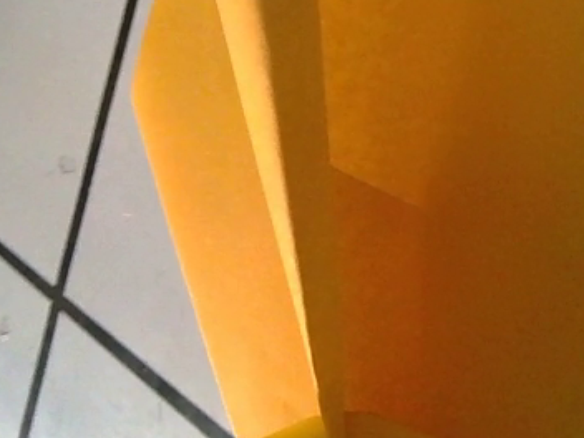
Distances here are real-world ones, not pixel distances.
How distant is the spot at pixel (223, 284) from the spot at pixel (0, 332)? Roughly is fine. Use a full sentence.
The spot at pixel (0, 332) and the spot at pixel (223, 284) sit about 3 in from each other.
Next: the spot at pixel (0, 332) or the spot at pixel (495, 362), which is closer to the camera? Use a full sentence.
Of the two, the spot at pixel (0, 332) and the spot at pixel (495, 362), the one nearest the camera is the spot at pixel (495, 362).
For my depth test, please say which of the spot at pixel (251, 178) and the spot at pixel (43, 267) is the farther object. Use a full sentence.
In this photo, of the spot at pixel (251, 178) and the spot at pixel (43, 267), the more distant one is the spot at pixel (43, 267).
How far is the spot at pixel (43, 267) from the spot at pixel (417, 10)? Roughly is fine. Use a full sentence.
The distance of the spot at pixel (43, 267) from the spot at pixel (417, 10) is about 4 in.
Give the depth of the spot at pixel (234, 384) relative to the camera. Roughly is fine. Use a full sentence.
From the viewpoint of this photo, the spot at pixel (234, 384) is 5 in away.
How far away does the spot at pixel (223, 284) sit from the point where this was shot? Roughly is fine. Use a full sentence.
The estimated depth of the spot at pixel (223, 284) from the camera is 5 in.
